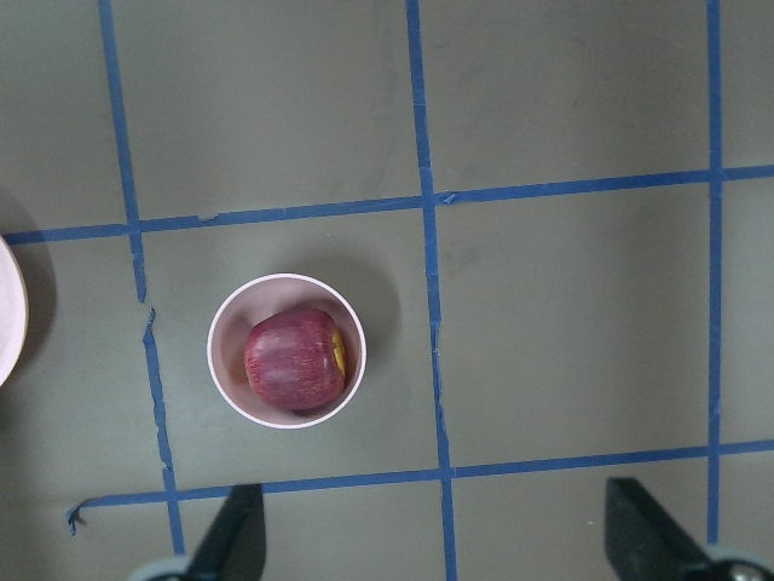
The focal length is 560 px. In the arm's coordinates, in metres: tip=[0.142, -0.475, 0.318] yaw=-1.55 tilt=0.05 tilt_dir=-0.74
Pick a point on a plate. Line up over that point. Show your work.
Plate: at (15, 311)
Going straight down, the gripper lands at: (395, 335)
Gap right in the picture ~ -0.305 m
Gap up in the picture ~ 0.031 m
Picture right, in the arm's axes = (cos(yaw), sin(yaw)) = (cos(-1.55), sin(-1.55)) = (0.021, -1.000)
Picture up, in the arm's axes = (-sin(yaw), cos(yaw)) = (1.000, 0.021)
Move = gap right * picture right + gap up * picture up = -0.305 * (0.021, -1.000) + 0.031 * (1.000, 0.021) = (0.025, 0.306) m
Target = tip + move = (0.142, -0.475) + (0.025, 0.306) = (0.167, -0.169) m
Distance to move = sqrt(0.025**2 + 0.306**2) = 0.307 m
Lined up to begin with (within 0.02 m)? 0.307 >= 0.02, so no
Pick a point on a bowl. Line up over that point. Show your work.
Bowl: at (270, 295)
Going straight down, the gripper lands at: (395, 335)
Gap right in the picture ~ -0.102 m
Gap up in the picture ~ 0.037 m
Picture right, in the arm's axes = (cos(yaw), sin(yaw)) = (cos(-1.55), sin(-1.55)) = (0.021, -1.000)
Picture up, in the arm's axes = (-sin(yaw), cos(yaw)) = (1.000, 0.021)
Move = gap right * picture right + gap up * picture up = -0.102 * (0.021, -1.000) + 0.037 * (1.000, 0.021) = (0.035, 0.103) m
Target = tip + move = (0.142, -0.475) + (0.035, 0.103) = (0.177, -0.372) m
Distance to move = sqrt(0.035**2 + 0.103**2) = 0.109 m
Lined up to begin with (within 0.02 m)? 0.109 >= 0.02, so no
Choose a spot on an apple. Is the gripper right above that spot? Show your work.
Apple: at (294, 350)
Going straight down, the gripper lands at: (395, 335)
Gap right in the picture ~ -0.075 m
Gap up in the picture ~ 0.002 m
Picture right, in the arm's axes = (cos(yaw), sin(yaw)) = (cos(-1.55), sin(-1.55)) = (0.021, -1.000)
Picture up, in the arm's axes = (-sin(yaw), cos(yaw)) = (1.000, 0.021)
Move = gap right * picture right + gap up * picture up = -0.075 * (0.021, -1.000) + 0.002 * (1.000, 0.021) = (0.000, 0.075) m
Target = tip + move = (0.142, -0.475) + (0.000, 0.075) = (0.142, -0.400) m
Distance to move = sqrt(0.000**2 + 0.075**2) = 0.075 m
Lined up (within 0.02 m)? 0.075 >= 0.02, so no
